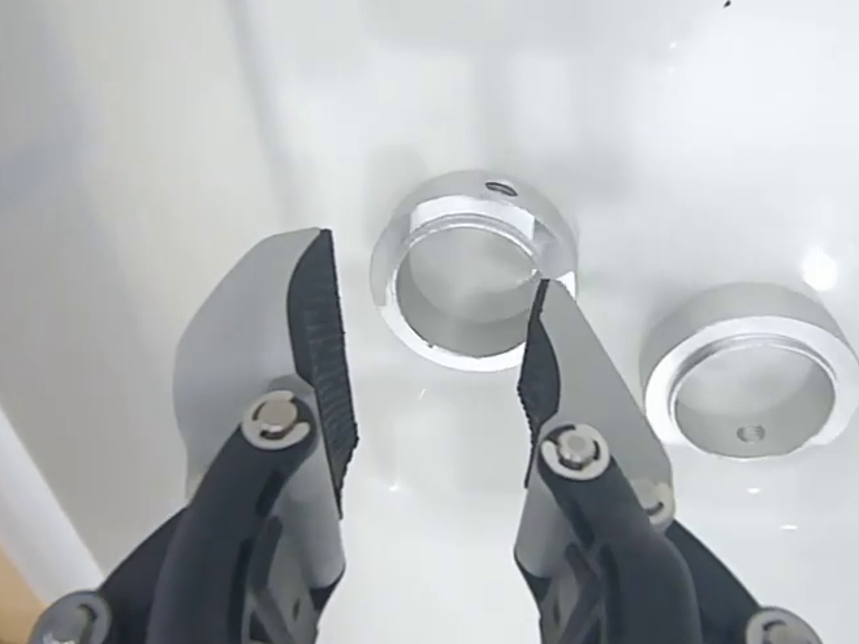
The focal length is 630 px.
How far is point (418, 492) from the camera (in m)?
0.208
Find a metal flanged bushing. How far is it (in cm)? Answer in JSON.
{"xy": [467, 249], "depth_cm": 15.5}
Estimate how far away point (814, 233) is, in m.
0.137
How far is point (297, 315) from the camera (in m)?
0.104
